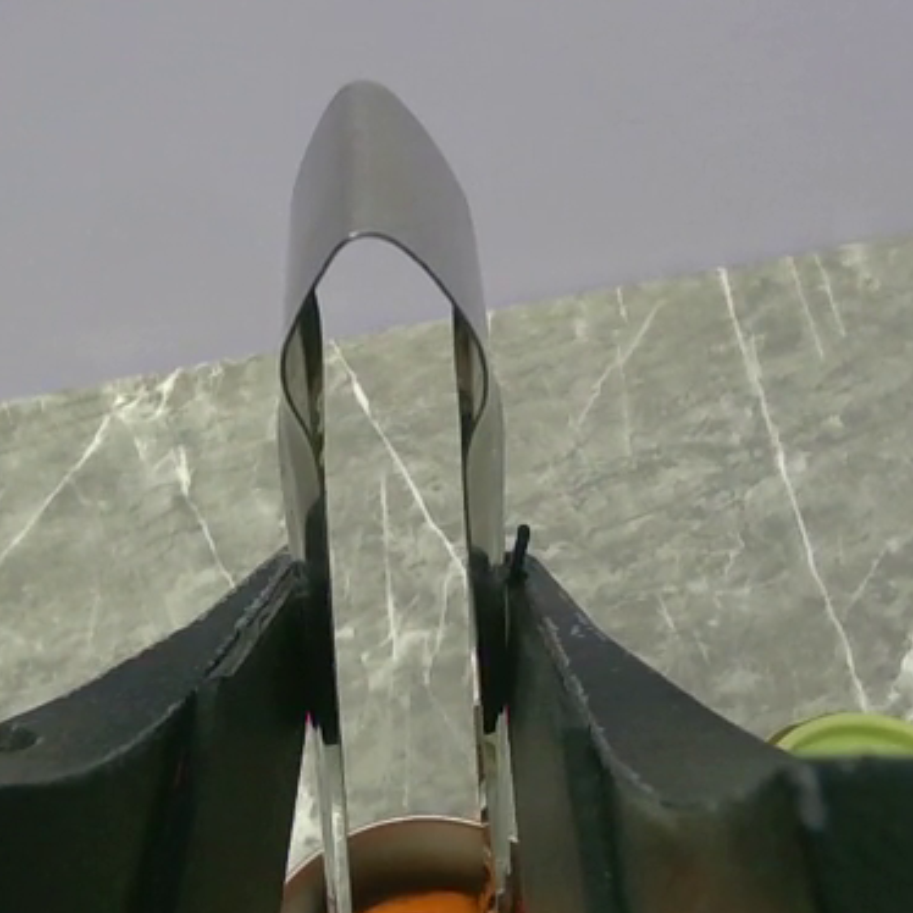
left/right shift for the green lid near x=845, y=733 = Right by 163 mm
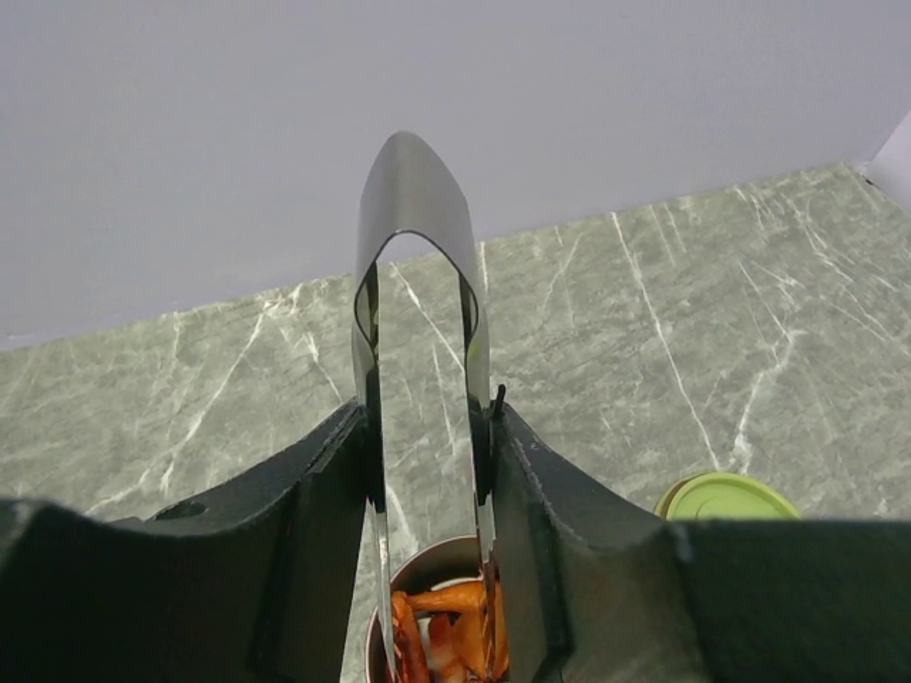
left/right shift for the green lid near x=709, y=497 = Right by 186 mm
